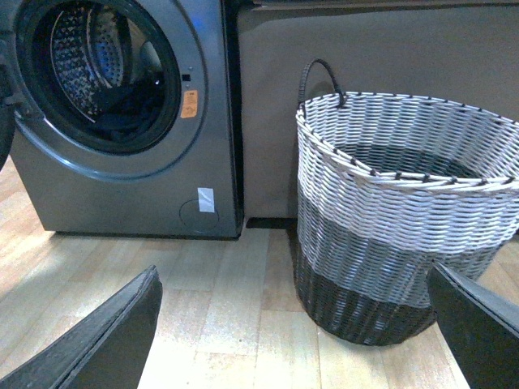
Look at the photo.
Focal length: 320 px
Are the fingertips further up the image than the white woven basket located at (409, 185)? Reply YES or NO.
NO.

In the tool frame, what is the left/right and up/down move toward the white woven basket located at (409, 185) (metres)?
Right: 0.19 metres; down: 0.13 metres.

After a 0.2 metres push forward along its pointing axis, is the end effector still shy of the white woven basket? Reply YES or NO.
YES.

